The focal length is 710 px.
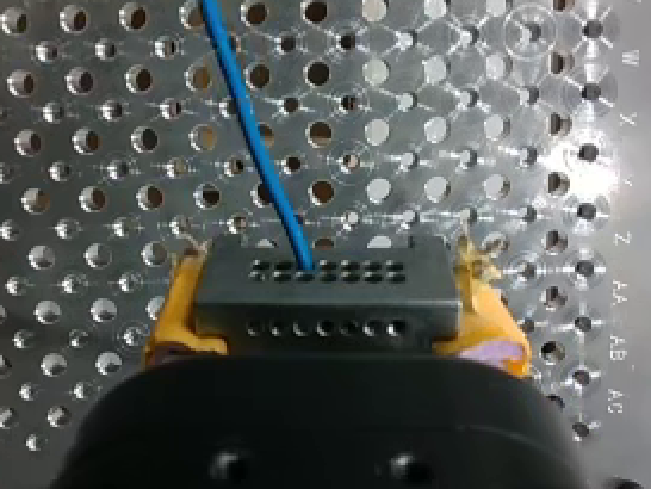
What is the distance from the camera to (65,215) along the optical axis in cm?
25.1

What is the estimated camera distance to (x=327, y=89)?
0.241 metres

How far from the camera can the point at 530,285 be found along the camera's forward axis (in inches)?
9.92

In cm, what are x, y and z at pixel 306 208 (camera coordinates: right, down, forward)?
(-0.7, -1.3, 24.9)

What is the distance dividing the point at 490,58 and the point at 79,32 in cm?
13.7

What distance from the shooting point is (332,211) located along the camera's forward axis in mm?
249

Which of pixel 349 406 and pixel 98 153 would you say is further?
pixel 98 153

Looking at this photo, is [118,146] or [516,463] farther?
[118,146]

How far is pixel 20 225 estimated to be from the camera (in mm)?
253

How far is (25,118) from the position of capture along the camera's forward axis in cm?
24.5

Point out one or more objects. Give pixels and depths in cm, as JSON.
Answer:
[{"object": "connector", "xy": [323, 287], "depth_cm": 11.4}]

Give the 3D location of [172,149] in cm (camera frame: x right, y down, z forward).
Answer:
(-5.3, -3.3, 24.6)

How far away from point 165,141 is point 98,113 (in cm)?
2.4

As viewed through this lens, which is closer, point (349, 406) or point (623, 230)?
point (349, 406)

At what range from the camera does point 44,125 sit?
9.66 inches

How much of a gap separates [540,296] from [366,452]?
19.2 centimetres

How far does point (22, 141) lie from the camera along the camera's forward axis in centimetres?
24.7

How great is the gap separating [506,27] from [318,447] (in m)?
0.194
